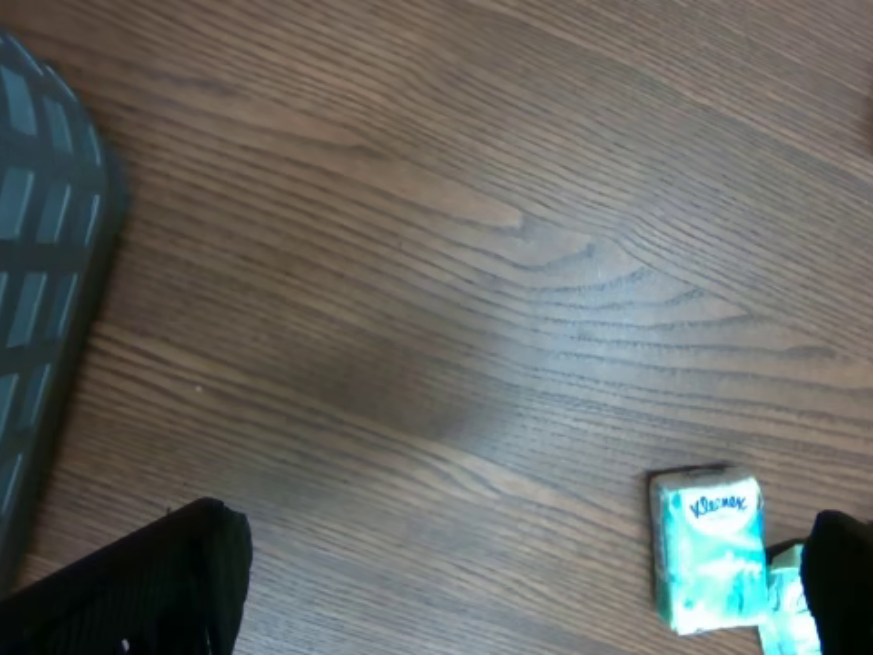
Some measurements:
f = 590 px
The forward offset of the grey basket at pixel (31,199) from the gripper's fingertips along the gripper's axis is 0.11 metres.
Pointing the fingers straight at the grey basket calls for a shift of 0.15 metres to the left and 0.03 metres up.
From the end effector fingertips to the mint-green packet at pixel (706,499) it is 0.22 metres.
